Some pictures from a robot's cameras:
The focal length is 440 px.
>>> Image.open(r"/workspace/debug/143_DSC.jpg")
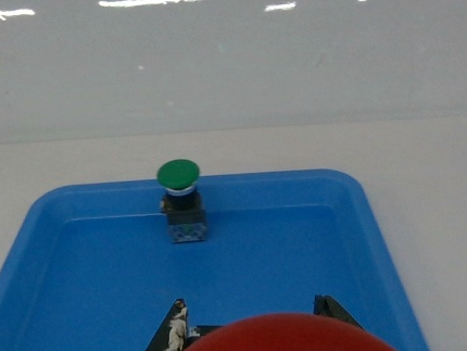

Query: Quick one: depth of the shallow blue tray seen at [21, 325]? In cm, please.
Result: approximately 34.0 centimetres
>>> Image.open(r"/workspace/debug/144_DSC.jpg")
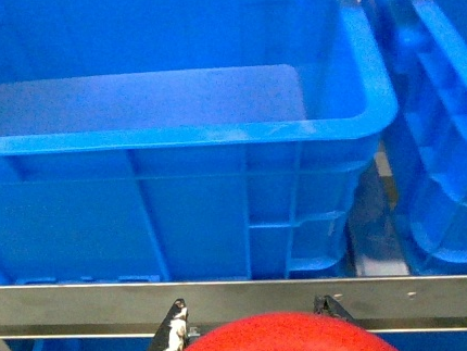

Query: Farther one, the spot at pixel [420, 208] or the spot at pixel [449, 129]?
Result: the spot at pixel [420, 208]
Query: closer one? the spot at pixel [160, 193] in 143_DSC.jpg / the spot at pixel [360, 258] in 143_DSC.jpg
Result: the spot at pixel [360, 258] in 143_DSC.jpg
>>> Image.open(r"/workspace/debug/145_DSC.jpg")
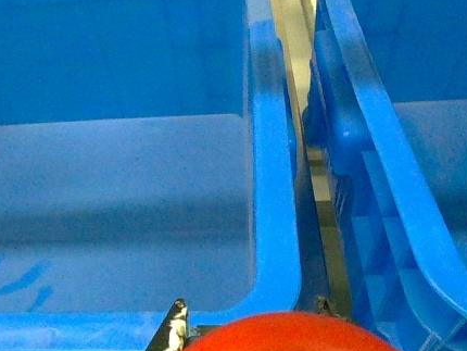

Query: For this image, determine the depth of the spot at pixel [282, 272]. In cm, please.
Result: approximately 14.4 centimetres
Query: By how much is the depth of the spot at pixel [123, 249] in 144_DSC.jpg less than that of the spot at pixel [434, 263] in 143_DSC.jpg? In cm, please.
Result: 8.1 centimetres
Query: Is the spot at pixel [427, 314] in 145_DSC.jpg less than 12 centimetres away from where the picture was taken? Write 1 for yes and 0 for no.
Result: 0
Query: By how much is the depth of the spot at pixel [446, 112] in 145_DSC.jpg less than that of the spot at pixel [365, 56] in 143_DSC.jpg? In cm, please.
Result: 13.0 centimetres
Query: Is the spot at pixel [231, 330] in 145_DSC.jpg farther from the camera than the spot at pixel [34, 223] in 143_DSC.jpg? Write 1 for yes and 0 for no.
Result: 0
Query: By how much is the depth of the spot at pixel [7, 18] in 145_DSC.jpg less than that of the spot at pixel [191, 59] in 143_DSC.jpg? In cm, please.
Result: 19.3 centimetres
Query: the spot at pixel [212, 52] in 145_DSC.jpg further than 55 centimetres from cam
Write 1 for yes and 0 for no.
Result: 0
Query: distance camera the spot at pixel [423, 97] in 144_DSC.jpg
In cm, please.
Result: approximately 30.9 centimetres
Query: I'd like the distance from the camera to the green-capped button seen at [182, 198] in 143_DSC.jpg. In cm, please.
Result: approximately 37.5 centimetres
